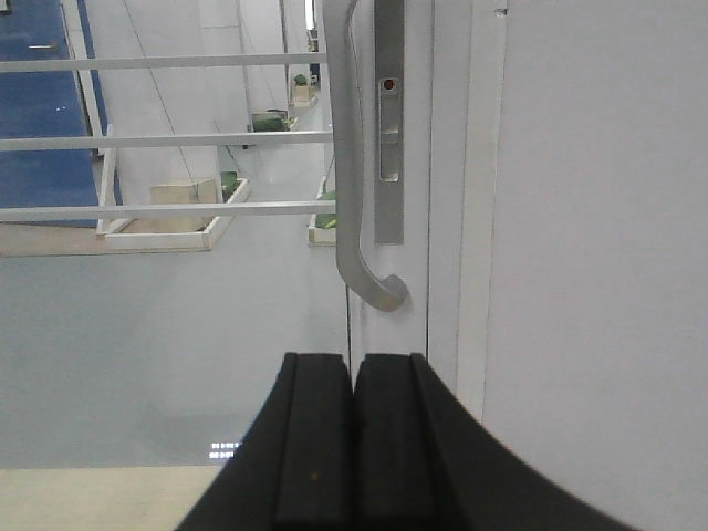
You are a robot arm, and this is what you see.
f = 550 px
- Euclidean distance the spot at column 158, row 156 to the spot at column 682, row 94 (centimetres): 46.5
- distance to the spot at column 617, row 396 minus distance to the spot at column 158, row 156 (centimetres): 7.9
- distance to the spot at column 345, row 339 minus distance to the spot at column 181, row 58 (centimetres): 10.5
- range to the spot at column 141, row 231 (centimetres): 53.6
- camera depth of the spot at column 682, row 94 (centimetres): 47.7
